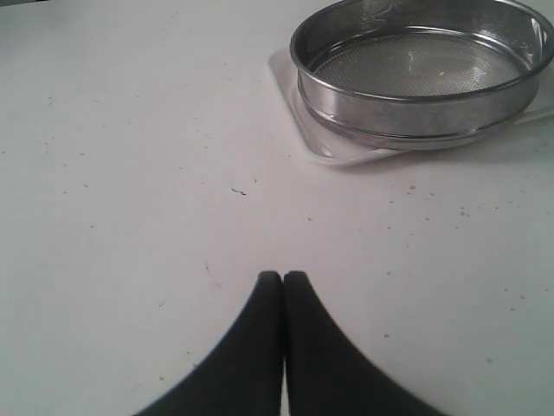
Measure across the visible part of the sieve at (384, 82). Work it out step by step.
Actual span ~ 21.3 cm
Edge pixels: (287, 82), (538, 82)
Apparent span = 538 - 287 = 251 px
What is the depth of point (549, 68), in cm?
38.5
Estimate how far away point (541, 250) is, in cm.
26.3
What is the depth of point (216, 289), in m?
0.27
